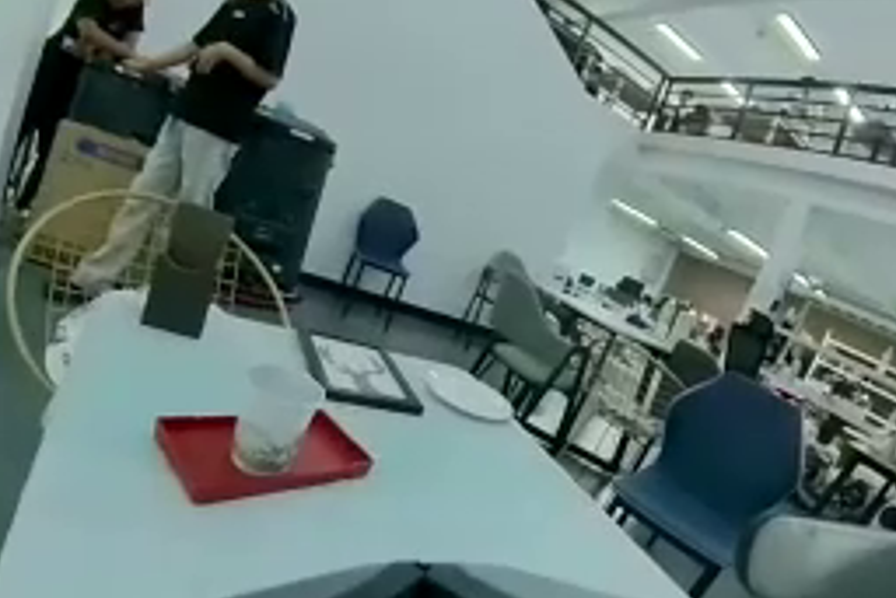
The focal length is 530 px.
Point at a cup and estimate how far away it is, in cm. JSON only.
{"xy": [281, 400], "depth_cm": 42.3}
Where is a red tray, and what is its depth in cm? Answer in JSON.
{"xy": [194, 442], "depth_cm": 45.8}
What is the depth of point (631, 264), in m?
5.534
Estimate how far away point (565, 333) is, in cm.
253.1
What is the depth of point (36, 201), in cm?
213.5
